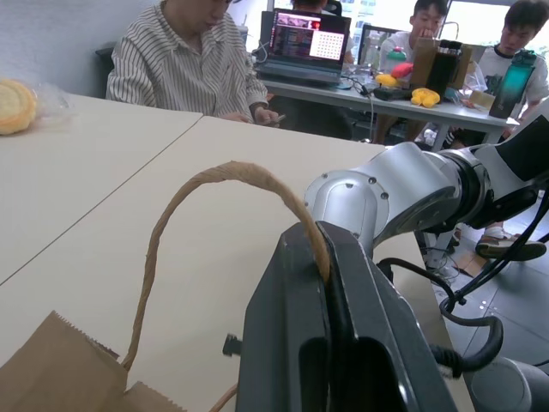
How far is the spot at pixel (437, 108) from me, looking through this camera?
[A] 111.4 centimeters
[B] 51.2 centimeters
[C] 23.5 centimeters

[A]

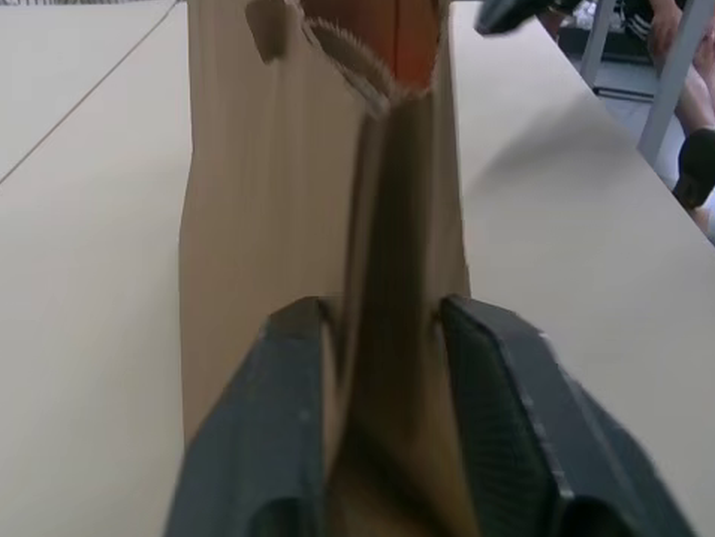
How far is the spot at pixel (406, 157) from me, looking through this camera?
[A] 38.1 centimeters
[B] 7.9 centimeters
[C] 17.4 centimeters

[B]

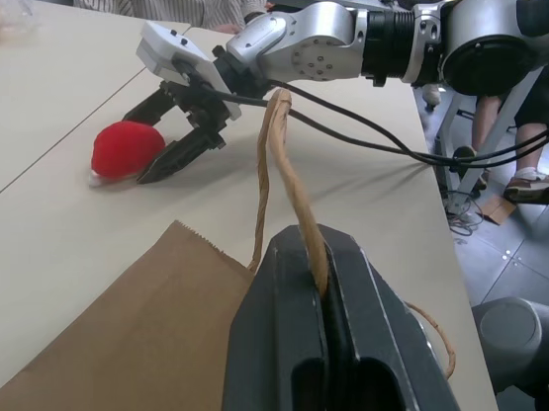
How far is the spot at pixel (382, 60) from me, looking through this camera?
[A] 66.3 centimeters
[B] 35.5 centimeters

[B]

